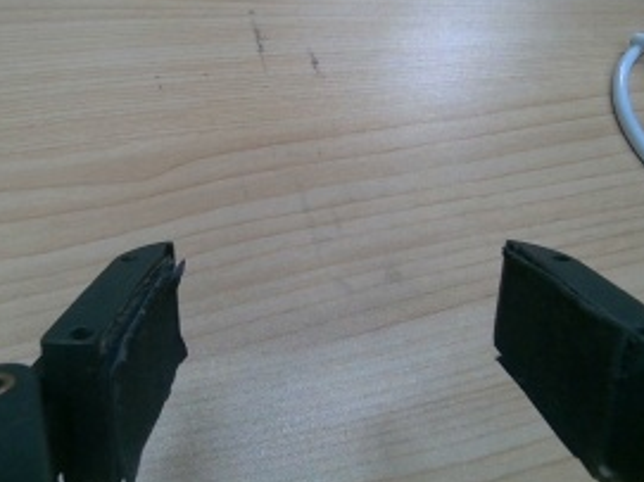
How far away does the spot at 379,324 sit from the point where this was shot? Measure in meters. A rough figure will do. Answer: I'd estimate 0.15 meters.
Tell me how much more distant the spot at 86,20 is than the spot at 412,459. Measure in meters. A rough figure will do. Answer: About 0.08 meters.
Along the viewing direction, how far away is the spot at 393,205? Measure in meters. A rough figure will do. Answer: It's about 0.18 meters away.
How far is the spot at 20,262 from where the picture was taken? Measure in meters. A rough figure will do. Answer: It's roughly 0.15 meters from the lens.
